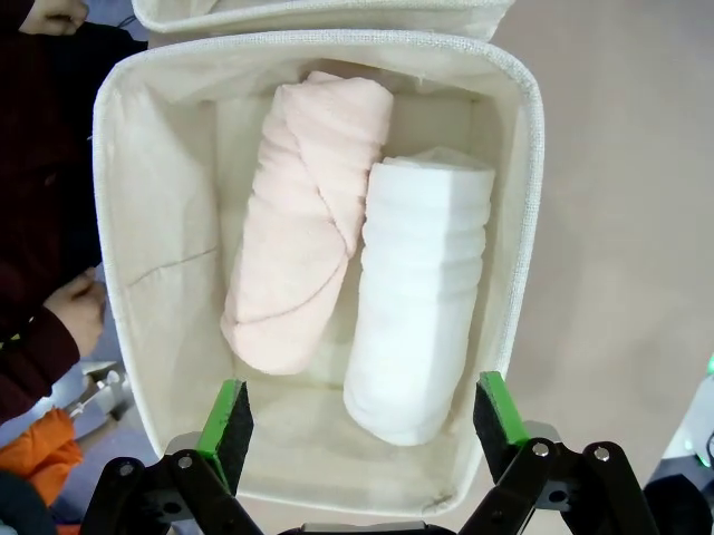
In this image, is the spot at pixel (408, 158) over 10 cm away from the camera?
Yes.
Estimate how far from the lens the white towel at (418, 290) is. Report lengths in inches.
9.7 in, roughly.
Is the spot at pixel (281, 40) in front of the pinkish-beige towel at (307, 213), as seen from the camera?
Yes.
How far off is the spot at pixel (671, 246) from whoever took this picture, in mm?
About 288 mm from the camera.
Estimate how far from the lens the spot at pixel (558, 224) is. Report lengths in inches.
Roughly 11.7 in from the viewpoint.
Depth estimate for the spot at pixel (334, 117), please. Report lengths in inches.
The camera is 8.8 in from the spot at pixel (334, 117).
